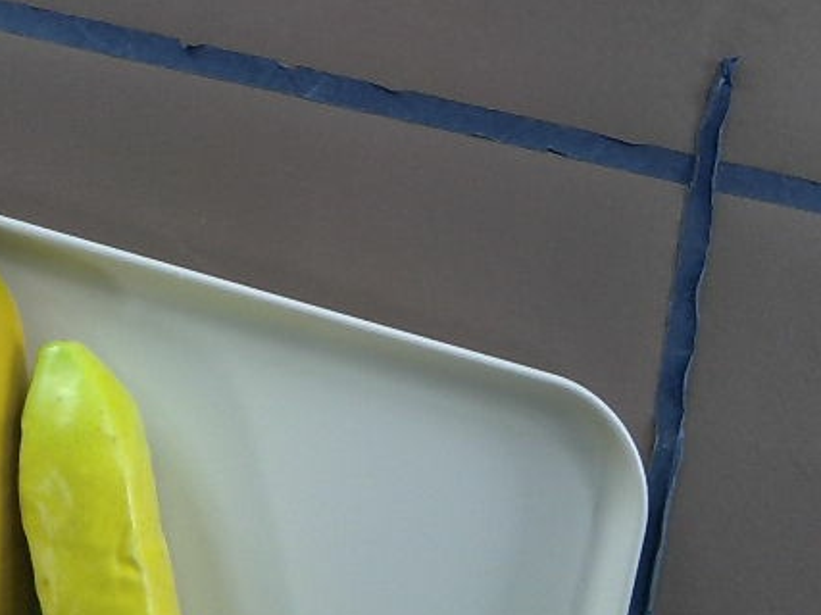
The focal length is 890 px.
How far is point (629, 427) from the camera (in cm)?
26.4
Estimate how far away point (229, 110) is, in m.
0.272
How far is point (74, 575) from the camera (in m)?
0.217
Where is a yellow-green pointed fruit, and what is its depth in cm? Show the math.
Pixel: (102, 567)
Edges: (22, 509), (154, 483)
Size in pixels = √((154 − 22)² + (509 − 483)²) = 135 px
Real size ≈ 3.2 cm
Depth = focal length × real size ÷ size in pixels = 890 × 3.2 ÷ 135 = 21.1 cm
